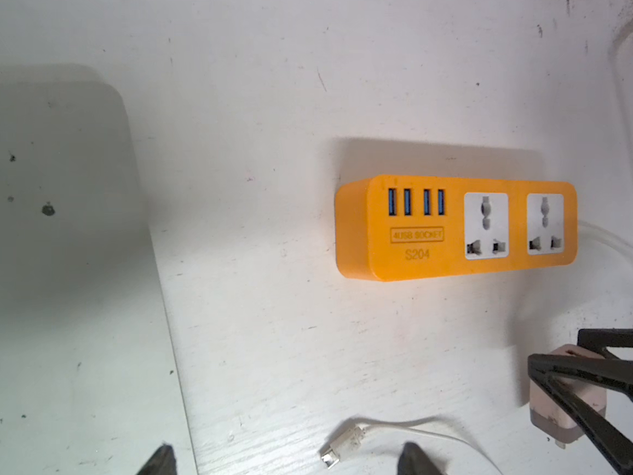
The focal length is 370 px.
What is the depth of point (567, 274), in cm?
27.6
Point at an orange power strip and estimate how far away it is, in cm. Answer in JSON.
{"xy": [415, 226], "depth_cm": 18.4}
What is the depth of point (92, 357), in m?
0.147
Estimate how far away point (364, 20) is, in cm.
20.7
